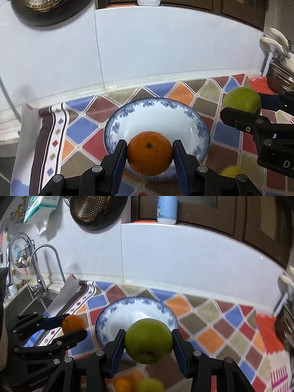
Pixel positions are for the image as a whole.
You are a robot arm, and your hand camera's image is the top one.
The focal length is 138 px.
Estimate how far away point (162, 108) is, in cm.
34.1
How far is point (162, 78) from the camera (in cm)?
37.4
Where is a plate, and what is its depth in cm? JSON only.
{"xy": [198, 126], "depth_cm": 28.9}
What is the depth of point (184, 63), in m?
0.38
